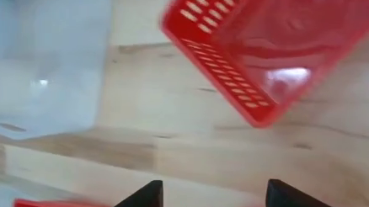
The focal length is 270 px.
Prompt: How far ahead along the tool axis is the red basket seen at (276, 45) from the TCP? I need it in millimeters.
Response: 157mm more.

